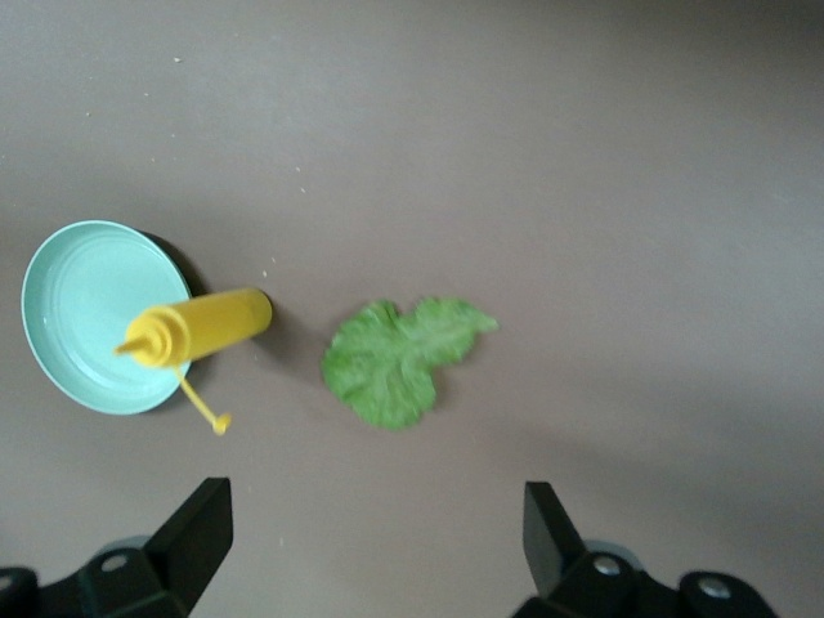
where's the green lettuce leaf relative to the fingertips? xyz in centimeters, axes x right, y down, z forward (-2.0, -1.7, 30.1)
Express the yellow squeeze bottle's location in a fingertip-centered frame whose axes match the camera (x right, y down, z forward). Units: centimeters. (-16.1, -4.3, 18.5)
